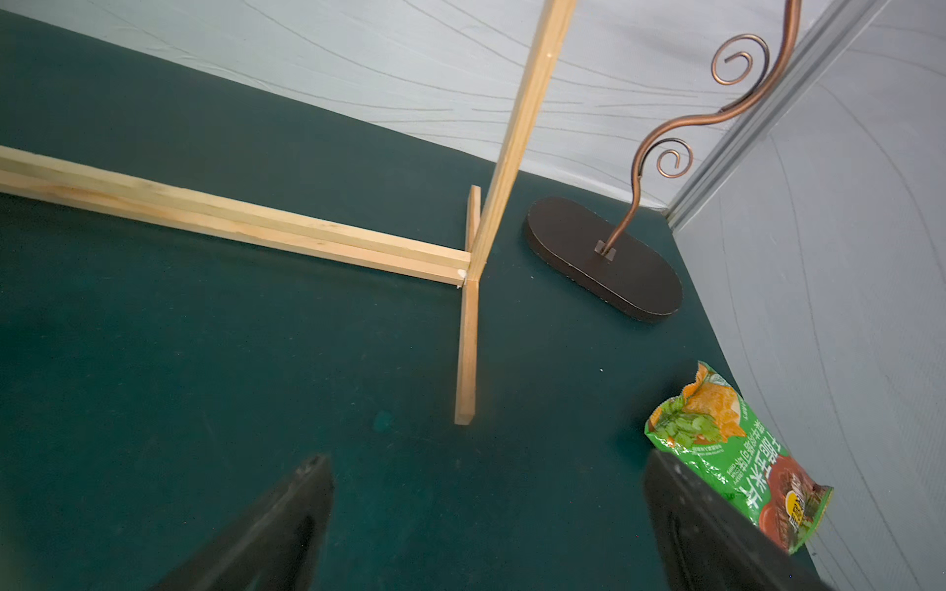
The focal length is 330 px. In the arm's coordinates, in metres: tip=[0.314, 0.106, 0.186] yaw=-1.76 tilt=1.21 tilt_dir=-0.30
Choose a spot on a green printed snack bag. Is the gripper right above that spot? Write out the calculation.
Green printed snack bag: at (737, 450)
Going straight down, the gripper lands at: (412, 549)
Offset right in the picture ≈ 0.267 m
Offset up in the picture ≈ 0.070 m
Picture right, in the arm's axes = (cos(yaw), sin(yaw)) = (cos(-1.76), sin(-1.76)) = (-0.188, -0.982)
Picture up, in the arm's axes = (-sin(yaw), cos(yaw)) = (0.982, -0.188)
Move = offset right × picture right + offset up × picture up = 0.267 × (-0.188, -0.982) + 0.070 × (0.982, -0.188) = (0.019, -0.275) m
Goal = tip + move = (0.314, 0.106) + (0.019, -0.275) = (0.333, -0.169) m
Length of the move = √(0.019² + (-0.275)²) = 0.276 m
Lined up (within 0.02 m)? 0.276 ≥ 0.02, so no
